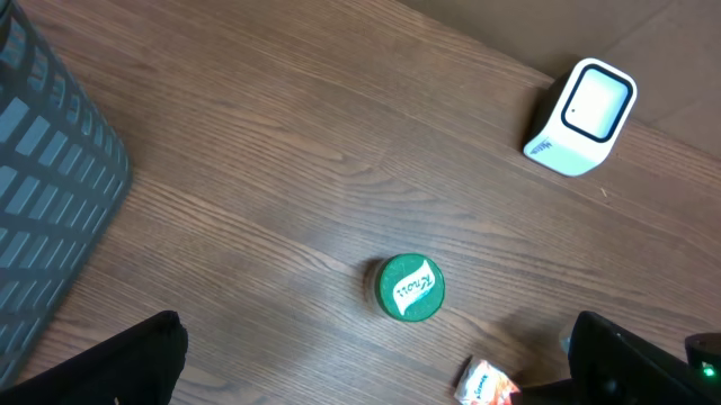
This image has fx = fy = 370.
<question>Starting from the centre of the picture, which direction leads toward the grey ribbed bin at (x=63, y=158), right or left?</question>
<answer>left</answer>
<question>If the gripper swept sideways toward the green lid at (x=409, y=281), which of its sides, left or right, would the gripper reach last, as seen from the camera?</question>
<answer>right</answer>
